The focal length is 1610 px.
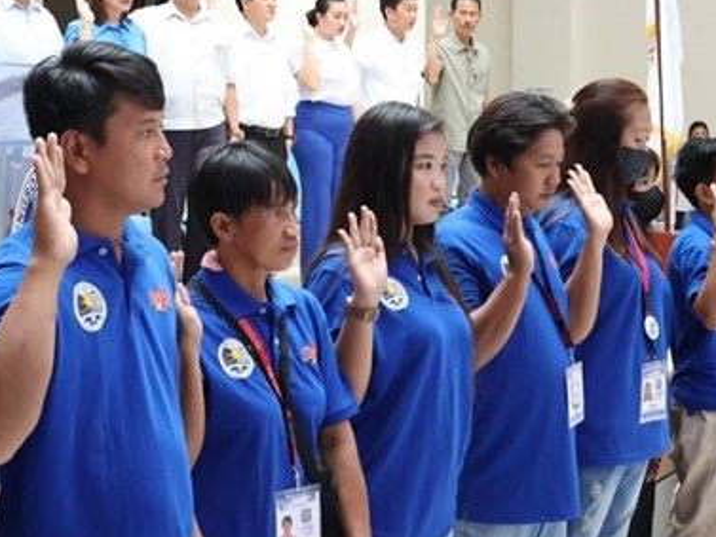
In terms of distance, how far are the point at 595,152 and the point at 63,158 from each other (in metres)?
1.75

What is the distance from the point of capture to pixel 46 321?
1953mm

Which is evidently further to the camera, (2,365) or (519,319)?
(519,319)

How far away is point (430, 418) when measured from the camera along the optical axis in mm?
2830

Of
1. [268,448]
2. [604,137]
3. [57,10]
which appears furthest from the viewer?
[57,10]

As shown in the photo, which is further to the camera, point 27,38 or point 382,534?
point 27,38

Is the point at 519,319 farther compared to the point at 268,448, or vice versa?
the point at 519,319

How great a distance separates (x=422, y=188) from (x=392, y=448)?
0.48 m

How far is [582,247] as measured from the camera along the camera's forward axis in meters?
3.49

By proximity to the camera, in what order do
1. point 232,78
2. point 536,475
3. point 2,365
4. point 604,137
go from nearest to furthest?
point 2,365, point 536,475, point 604,137, point 232,78

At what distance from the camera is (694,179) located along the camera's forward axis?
4392 mm

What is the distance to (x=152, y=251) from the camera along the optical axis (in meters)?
2.28

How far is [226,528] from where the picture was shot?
2.43 m

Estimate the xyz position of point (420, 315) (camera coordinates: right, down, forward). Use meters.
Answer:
(0.11, 0.08, 2.85)

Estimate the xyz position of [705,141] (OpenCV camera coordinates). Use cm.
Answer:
(91, -34, 441)

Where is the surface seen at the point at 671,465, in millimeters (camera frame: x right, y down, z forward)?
(830, 528, 4480)

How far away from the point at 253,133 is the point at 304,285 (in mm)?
4742

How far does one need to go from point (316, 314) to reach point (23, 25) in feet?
12.6

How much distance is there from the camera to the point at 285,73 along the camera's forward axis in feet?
25.6

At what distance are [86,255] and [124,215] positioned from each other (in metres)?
0.09

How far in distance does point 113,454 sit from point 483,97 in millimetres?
8636

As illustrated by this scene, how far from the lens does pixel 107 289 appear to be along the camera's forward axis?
2.16 metres

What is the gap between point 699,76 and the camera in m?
16.3
